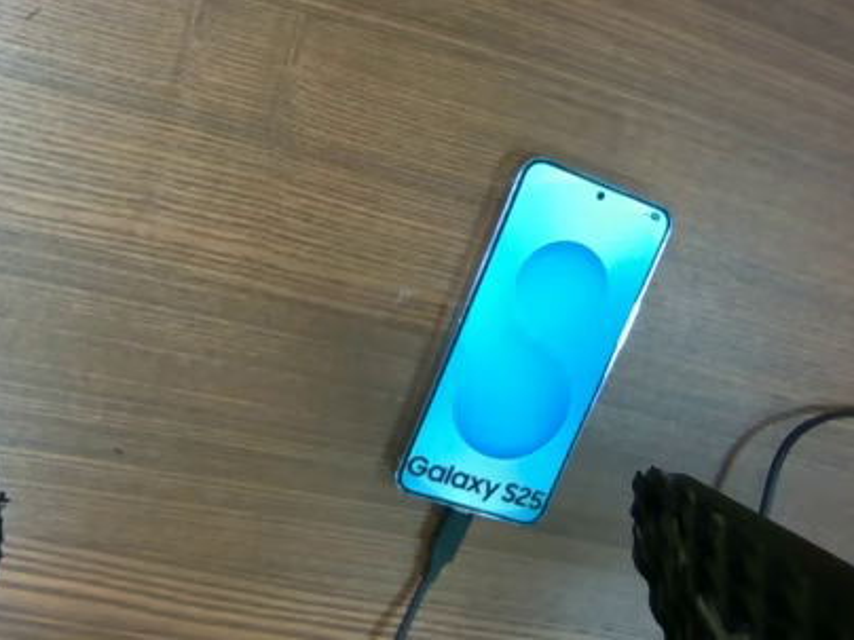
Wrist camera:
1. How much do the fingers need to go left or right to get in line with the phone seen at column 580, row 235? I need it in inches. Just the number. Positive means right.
+3.9
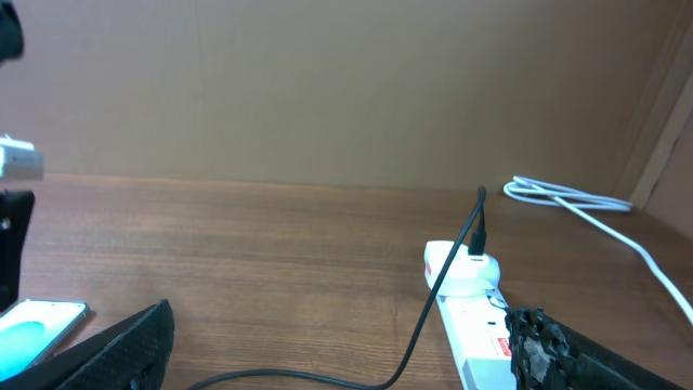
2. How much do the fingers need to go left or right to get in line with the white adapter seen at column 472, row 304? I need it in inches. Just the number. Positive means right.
+4.9
